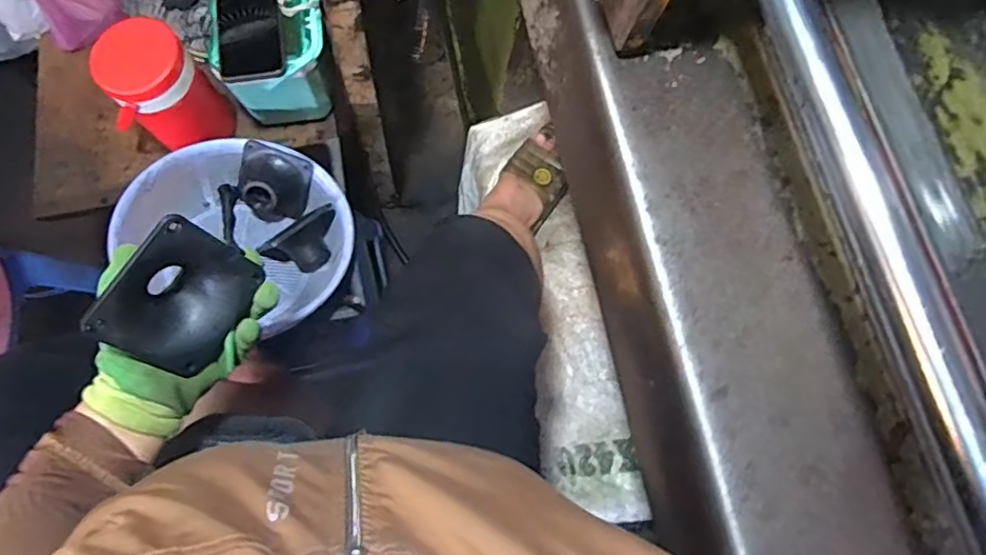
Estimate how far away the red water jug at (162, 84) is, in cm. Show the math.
Edges: (106, 29), (196, 143)
Real size ≈ 18.6 cm
Size in pixels = √((196 - 106)² + (143 - 29)²) = 145 px
Focal length ≈ 630 px
Distance = focal length · real size / size in pixels = 630 · 18.6 / 145 = 80.8 cm
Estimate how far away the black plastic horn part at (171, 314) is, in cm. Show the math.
Edges: (218, 238), (132, 359)
Real size ≈ 10.3 cm
Size in pixels = √((218 - 132)² + (359 - 238)²) = 148 px
Distance = focal length · real size / size in pixels = 630 · 10.3 / 148 = 43.8 cm
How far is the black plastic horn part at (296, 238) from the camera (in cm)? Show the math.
Edges: (262, 256), (331, 205)
Real size ≈ 10.6 cm
Size in pixels = √((331 - 262)² + (256 - 205)²) = 86 px
Distance = focal length · real size / size in pixels = 630 · 10.6 / 86 = 77.7 cm
